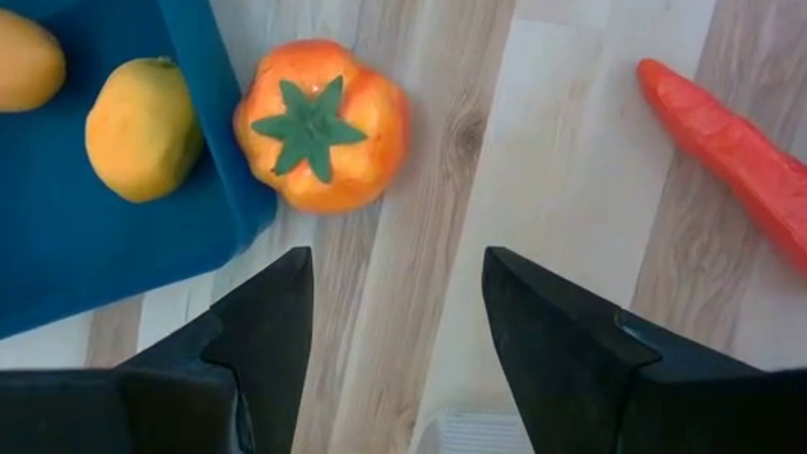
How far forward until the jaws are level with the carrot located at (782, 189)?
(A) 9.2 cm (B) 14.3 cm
A
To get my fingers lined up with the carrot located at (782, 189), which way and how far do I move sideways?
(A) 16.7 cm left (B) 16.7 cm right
B
